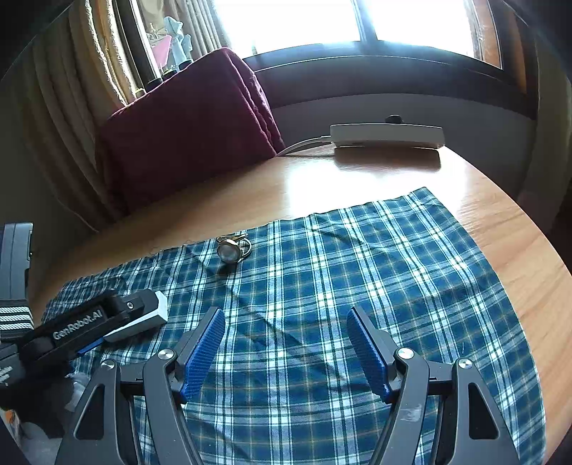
Input: What's the as-the-crow-flies distance from the surface at <310, 310> to the surface at <316, 263>? Round it.
Output: 2 in
Input: From the camera, how far is the surface at <401, 148>? Round it.
Output: 12 in
Input: Could you estimate how much farther the surface at <316, 263> is from the camera than the surface at <272, 397>? Round it.
Output: 3 in
Input: How far does the surface at <426, 336> lie from the point of view of this shot? Round it.
Output: 5 in
Input: What distance is there between the surface at <369, 257> and the surface at <272, 397>? Round it.
Output: 5 in
Input: What's the depth to the surface at <230, 396>? Round it.
Output: 5 in
